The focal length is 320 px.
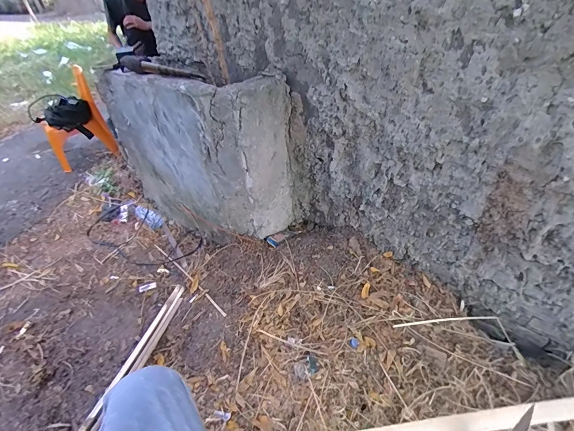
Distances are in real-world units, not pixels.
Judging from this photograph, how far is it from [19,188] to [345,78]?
1609 mm

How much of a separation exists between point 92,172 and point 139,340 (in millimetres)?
1017

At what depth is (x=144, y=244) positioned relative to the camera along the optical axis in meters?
1.316

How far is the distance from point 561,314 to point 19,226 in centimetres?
200.7

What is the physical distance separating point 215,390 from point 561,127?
3.324ft

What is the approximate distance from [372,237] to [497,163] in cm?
45.3

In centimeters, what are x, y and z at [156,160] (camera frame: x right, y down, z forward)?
(-48.6, -20.2, 121.9)

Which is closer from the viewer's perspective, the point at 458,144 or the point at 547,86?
the point at 547,86

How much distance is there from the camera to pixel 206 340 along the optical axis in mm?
967

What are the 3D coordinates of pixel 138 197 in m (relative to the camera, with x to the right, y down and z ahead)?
(-0.683, -0.079, 1.498)

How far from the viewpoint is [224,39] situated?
3.436 feet

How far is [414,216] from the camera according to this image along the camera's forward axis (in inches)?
37.10

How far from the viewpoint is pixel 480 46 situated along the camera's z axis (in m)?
0.646

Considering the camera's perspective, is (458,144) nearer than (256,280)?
Yes

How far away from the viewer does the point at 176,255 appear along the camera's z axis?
1231 millimetres

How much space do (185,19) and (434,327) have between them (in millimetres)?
1262

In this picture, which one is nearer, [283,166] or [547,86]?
[547,86]

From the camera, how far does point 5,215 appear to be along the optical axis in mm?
1430

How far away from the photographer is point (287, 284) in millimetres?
1030

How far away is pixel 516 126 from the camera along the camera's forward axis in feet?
2.173

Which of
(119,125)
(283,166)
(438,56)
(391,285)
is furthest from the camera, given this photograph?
(119,125)

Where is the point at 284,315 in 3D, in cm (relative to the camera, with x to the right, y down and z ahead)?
(-0.5, 31.1, 97.1)

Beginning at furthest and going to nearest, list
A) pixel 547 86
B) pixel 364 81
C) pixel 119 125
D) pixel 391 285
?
pixel 119 125 > pixel 391 285 > pixel 364 81 > pixel 547 86
